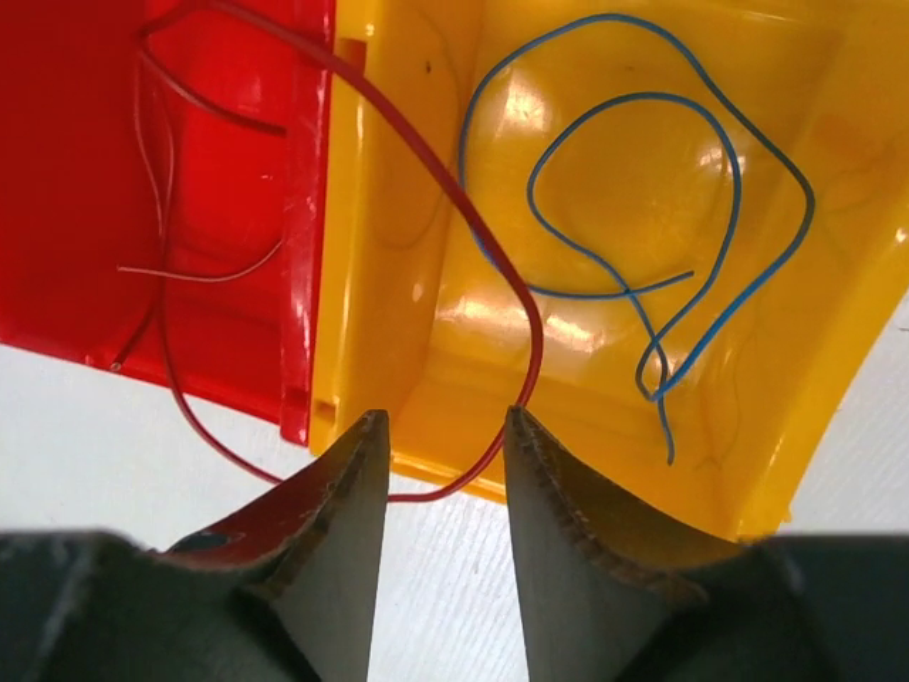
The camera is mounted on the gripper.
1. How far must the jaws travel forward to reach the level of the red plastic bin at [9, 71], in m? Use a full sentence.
The forward offset of the red plastic bin at [9, 71] from the gripper's fingertips along the gripper's pointing direction is 0.090 metres.
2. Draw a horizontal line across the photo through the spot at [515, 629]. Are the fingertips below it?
No.
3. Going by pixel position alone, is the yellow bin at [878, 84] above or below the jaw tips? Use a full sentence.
In the image, the yellow bin at [878, 84] is above the jaw tips.
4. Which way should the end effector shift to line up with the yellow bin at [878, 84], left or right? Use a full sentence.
Relative to my fingers, the yellow bin at [878, 84] is on my right.
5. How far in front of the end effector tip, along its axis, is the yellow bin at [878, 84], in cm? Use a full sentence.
The forward distance from the fingertips along the gripper's pointing direction to the yellow bin at [878, 84] is 4.2 centimetres.
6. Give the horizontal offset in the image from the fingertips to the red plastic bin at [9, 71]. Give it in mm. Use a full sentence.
With respect to the gripper tips, the lateral displacement of the red plastic bin at [9, 71] is 126 millimetres to the left.
